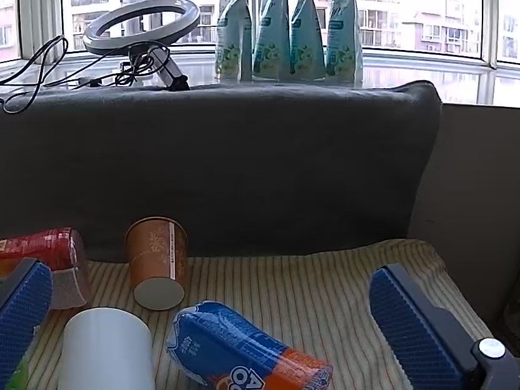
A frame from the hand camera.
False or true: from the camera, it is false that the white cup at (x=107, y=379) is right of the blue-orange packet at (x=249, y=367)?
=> true
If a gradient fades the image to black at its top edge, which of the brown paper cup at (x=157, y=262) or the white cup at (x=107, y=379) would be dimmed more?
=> the brown paper cup
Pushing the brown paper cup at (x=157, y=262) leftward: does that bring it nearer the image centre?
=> no
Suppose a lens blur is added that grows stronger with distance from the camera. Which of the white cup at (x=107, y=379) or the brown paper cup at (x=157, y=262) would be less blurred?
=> the white cup
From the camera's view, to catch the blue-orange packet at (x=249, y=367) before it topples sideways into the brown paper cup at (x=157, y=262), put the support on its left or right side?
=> left
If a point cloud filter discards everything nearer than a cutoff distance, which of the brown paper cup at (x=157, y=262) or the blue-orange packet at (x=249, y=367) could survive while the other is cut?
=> the brown paper cup
